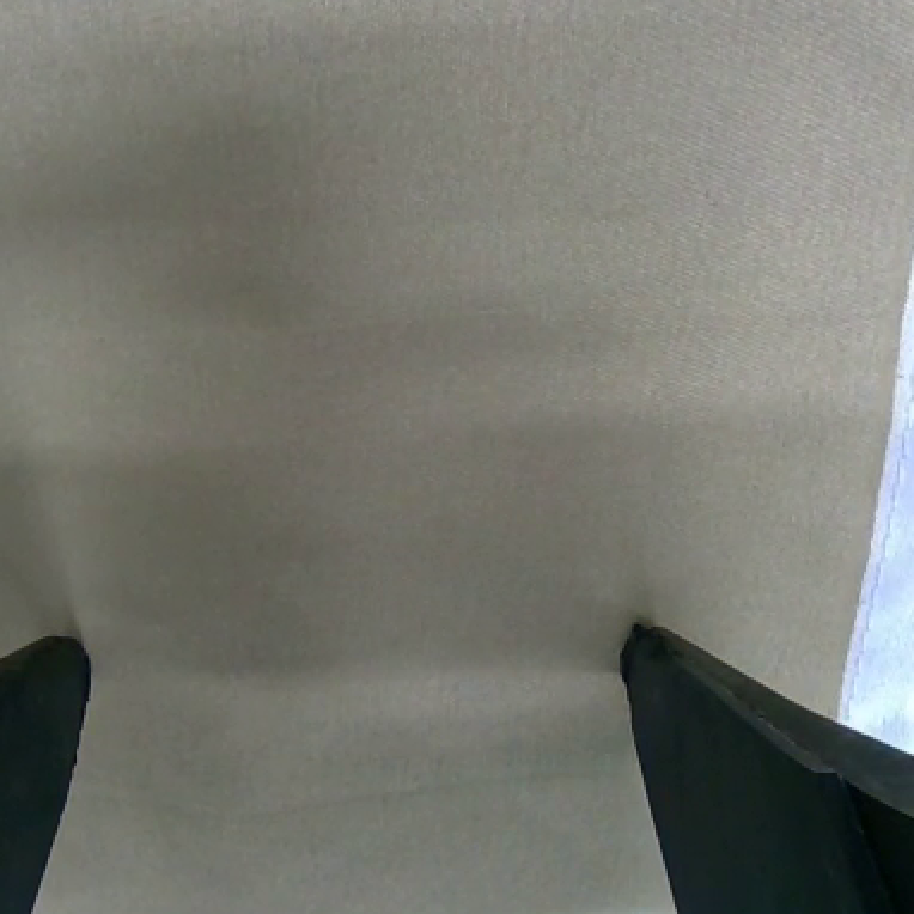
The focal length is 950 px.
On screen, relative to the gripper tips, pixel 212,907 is lower.
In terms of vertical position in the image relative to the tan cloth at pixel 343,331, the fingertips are further down.
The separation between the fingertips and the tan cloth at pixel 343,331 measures 2 inches.
